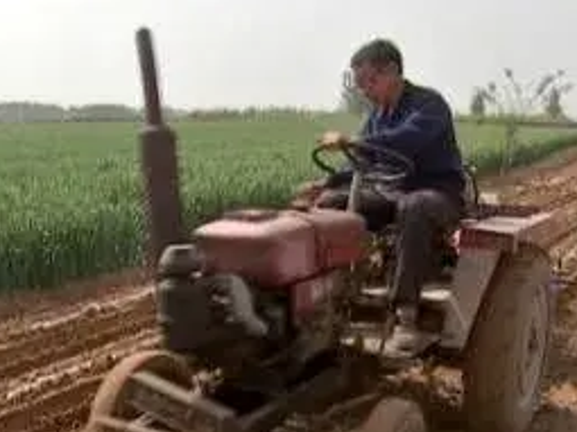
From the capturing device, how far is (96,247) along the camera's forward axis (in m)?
10.1

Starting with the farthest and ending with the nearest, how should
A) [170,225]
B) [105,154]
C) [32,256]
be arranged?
[105,154] → [32,256] → [170,225]

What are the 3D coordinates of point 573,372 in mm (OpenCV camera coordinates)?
(1725, 966, 6970)

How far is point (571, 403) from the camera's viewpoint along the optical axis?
6285 millimetres

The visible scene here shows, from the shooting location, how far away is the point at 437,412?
5805 millimetres

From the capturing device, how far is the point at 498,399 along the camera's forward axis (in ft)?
17.2

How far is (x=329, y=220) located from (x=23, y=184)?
9014 mm

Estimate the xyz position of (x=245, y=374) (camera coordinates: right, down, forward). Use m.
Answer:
(-0.16, 0.61, 4.19)

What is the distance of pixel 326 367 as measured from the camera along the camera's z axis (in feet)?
15.2

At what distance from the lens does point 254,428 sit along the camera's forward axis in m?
3.82

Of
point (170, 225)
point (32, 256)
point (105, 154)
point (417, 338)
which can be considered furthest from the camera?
point (105, 154)

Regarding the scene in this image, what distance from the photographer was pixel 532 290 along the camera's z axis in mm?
5617

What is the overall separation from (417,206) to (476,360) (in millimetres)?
859

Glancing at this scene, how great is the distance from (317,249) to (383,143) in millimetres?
1021

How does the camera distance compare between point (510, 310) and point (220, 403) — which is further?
point (510, 310)

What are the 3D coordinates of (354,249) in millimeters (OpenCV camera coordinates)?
(271, 146, 4697)

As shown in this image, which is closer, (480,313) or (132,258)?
(480,313)

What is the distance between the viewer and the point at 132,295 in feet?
30.6

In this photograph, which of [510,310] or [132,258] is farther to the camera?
[132,258]

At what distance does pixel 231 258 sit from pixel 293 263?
0.24 metres

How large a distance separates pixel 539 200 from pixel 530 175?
22.9 feet

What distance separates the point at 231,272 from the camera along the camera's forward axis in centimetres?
398

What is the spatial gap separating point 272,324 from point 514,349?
1.69m
